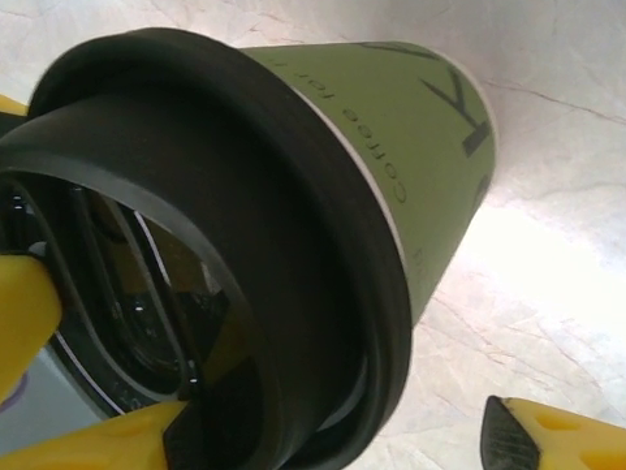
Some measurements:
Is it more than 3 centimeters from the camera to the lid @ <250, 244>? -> yes
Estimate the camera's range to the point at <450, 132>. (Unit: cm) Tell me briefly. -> The camera is 11.6 centimeters from the point at <450, 132>.
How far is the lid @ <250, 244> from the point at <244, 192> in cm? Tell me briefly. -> 0.7 centimeters or so.
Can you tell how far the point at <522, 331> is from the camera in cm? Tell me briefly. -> Estimated at 18.3 centimeters.
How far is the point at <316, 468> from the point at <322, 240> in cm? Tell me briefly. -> Straight line: 4.6 centimeters.
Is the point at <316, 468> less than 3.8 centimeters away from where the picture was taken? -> no
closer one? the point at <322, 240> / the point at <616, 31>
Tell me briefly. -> That would be the point at <322, 240>.
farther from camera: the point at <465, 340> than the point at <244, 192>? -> yes
